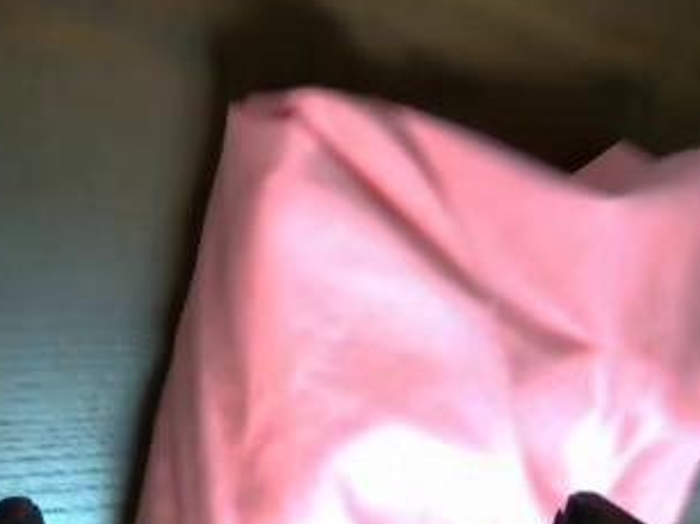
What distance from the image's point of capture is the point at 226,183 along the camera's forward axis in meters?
0.202

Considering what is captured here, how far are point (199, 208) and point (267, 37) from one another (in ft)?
0.182

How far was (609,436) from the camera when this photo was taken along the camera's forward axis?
0.231 meters

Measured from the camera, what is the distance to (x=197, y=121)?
0.717ft

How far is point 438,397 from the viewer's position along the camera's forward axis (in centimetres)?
20.4

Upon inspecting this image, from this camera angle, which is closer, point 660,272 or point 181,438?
point 181,438

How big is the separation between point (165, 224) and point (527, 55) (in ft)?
0.460

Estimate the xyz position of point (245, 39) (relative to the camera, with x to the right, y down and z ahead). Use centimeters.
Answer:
(-3.2, -6.6, 22.0)

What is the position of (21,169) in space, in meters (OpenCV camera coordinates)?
(-0.091, -0.026, 0.200)

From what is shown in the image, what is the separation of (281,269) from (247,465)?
0.167 ft

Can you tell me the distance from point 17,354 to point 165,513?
6.3 cm

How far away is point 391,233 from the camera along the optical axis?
0.197m

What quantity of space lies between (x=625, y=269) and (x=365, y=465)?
3.84 inches

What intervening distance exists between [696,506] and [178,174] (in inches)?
11.95

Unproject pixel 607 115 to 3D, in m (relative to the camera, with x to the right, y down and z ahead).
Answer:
(0.097, -0.056, 0.288)

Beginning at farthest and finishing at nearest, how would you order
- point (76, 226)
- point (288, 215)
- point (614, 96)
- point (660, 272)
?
point (614, 96), point (660, 272), point (76, 226), point (288, 215)

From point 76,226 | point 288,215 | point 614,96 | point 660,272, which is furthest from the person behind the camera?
point 614,96

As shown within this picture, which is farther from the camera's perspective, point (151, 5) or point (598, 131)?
point (598, 131)

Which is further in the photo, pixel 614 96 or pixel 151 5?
pixel 614 96

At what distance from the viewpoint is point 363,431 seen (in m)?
0.195

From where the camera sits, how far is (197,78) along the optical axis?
0.216m

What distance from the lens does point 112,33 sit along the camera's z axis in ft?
0.665

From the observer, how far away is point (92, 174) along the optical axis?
20.8 cm
